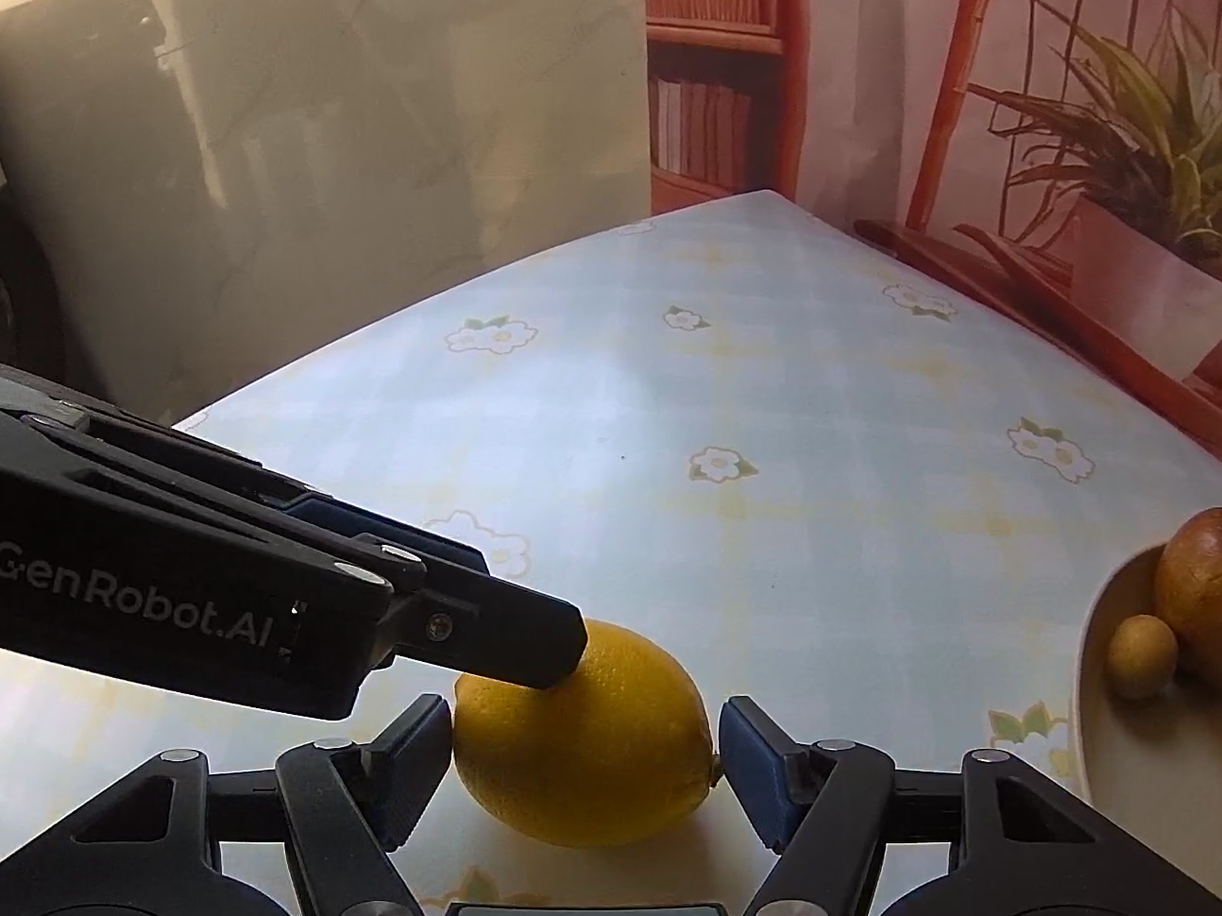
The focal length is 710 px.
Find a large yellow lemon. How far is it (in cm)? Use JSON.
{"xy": [605, 758], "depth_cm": 12.7}
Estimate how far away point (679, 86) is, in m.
0.583
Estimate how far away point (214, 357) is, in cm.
102.3
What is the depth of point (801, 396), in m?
0.304
